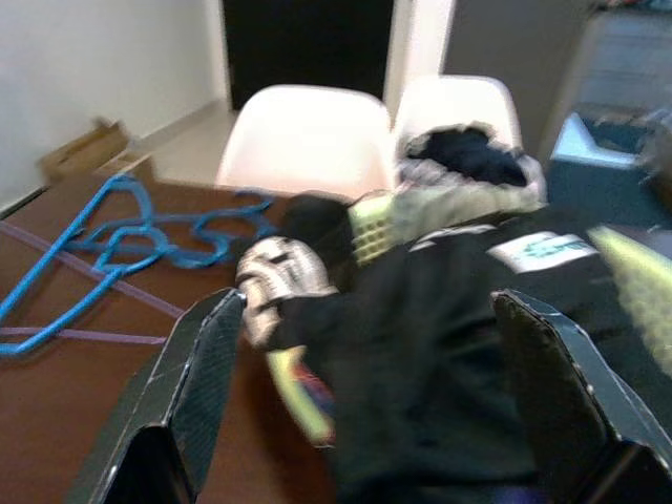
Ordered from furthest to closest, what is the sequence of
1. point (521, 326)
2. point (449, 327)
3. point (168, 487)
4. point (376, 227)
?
point (376, 227) > point (449, 327) > point (521, 326) > point (168, 487)

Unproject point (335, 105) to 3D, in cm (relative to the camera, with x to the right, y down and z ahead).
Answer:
(-0.5, -25.7, 75.9)

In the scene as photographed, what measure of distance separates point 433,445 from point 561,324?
0.108m

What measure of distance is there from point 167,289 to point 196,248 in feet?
0.236

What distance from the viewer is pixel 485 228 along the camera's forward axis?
29.9cm

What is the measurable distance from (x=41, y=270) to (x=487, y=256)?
40.3cm

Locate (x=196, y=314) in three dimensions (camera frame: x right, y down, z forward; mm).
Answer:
(-30, 14, 90)

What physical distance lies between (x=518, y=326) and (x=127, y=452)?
0.081 meters

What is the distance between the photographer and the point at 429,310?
0.216m

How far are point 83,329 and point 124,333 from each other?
35 mm

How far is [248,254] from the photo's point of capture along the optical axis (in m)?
0.289

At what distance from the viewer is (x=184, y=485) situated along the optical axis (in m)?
0.070

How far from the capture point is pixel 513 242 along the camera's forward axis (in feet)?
0.883

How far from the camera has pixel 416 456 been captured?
0.167 meters

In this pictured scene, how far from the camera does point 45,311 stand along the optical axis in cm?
36.4

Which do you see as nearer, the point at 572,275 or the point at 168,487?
the point at 168,487

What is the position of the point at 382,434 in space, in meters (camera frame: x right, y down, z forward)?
(0.018, 0.075, 0.175)

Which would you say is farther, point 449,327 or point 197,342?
point 449,327

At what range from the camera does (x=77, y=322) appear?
1.170 feet

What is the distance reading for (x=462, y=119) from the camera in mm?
1029

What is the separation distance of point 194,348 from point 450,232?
231 mm

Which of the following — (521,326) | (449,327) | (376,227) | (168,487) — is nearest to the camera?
(168,487)

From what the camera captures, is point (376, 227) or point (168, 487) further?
point (376, 227)
